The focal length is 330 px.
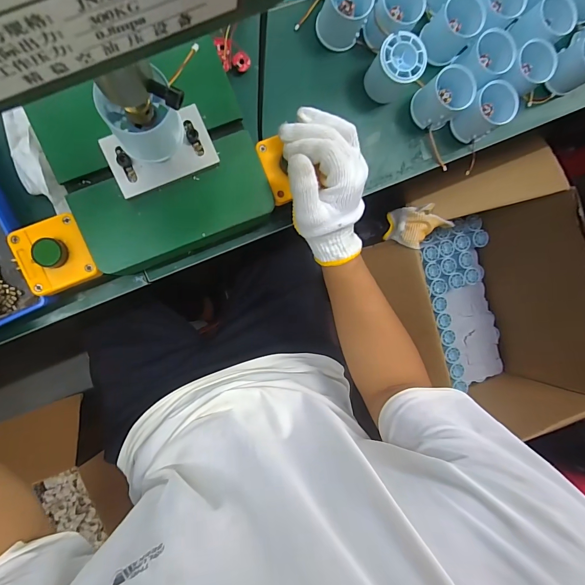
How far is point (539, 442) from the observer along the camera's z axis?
3.648 ft

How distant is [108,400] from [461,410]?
0.52 m

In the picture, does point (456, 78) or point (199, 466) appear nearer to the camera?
point (199, 466)

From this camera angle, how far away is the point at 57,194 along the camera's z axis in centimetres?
33.9

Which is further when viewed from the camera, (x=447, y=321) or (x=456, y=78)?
(x=447, y=321)

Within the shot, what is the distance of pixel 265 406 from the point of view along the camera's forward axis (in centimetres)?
43.8

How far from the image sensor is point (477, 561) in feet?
0.67

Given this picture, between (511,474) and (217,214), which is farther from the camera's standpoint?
(217,214)

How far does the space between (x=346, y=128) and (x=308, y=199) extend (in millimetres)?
92

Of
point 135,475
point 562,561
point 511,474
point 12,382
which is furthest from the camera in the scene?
point 12,382

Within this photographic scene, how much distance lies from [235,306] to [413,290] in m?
0.41

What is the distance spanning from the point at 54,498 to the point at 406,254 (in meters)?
1.25

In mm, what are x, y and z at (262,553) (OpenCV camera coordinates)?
(-23, 191, 241)

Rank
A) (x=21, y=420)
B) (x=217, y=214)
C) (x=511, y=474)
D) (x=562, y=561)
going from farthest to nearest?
1. (x=21, y=420)
2. (x=217, y=214)
3. (x=511, y=474)
4. (x=562, y=561)

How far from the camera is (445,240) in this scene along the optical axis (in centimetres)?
114.3

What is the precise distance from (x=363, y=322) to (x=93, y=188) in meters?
0.34

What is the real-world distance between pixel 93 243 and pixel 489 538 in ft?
1.28

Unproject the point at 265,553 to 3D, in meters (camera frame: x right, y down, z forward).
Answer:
(-0.020, 0.191, 0.241)

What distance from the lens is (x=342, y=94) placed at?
0.44m

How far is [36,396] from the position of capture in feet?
3.61

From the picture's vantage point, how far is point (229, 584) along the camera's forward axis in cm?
22.3

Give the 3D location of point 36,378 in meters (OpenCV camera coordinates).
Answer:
(-0.898, 0.301, 1.106)

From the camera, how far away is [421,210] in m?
0.77
